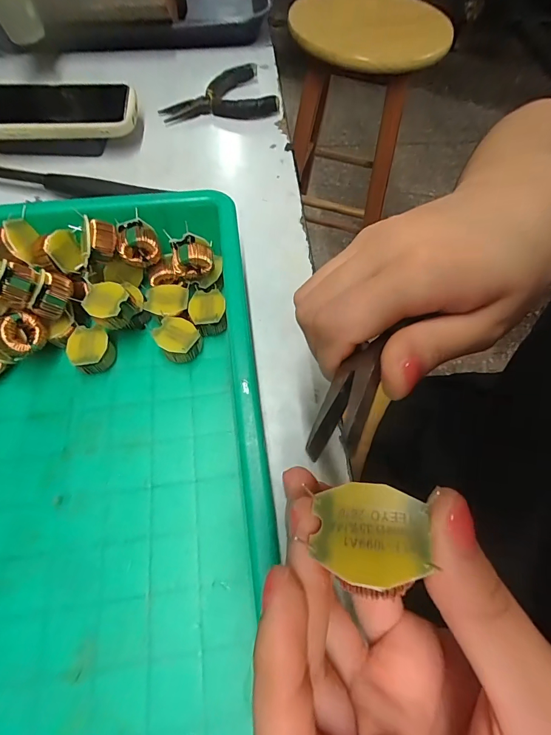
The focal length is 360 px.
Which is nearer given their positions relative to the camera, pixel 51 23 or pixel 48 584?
pixel 48 584

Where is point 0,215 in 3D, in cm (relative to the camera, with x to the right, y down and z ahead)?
(-18.3, -10.1, 23.9)

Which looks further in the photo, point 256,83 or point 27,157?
point 256,83

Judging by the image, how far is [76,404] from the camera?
23.8 centimetres

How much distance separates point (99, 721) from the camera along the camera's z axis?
16.7cm

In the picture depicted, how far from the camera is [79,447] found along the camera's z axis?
0.737 feet

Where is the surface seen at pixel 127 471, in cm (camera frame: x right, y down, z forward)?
(-9.1, 6.4, 21.9)

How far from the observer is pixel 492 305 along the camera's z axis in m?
0.132

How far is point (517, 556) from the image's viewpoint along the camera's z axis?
20.0 centimetres

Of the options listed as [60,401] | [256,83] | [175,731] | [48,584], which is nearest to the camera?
[175,731]

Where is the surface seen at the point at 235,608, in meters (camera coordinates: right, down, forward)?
(-0.021, 0.125, 0.186)

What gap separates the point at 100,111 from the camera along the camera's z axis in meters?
0.372

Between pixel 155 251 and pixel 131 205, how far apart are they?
0.109 feet

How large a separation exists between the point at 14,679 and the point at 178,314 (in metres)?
0.211

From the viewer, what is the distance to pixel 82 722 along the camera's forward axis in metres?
0.166

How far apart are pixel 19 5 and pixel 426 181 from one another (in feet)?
5.055

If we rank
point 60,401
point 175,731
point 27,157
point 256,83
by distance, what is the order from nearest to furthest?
point 175,731 → point 60,401 → point 27,157 → point 256,83

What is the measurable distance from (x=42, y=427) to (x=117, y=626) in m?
0.126

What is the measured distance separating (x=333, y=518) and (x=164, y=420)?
0.164 meters

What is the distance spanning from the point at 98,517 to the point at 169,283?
0.161 metres

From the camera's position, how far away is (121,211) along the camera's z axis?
0.803ft

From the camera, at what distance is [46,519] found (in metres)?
0.204

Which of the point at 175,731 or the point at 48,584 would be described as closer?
the point at 175,731
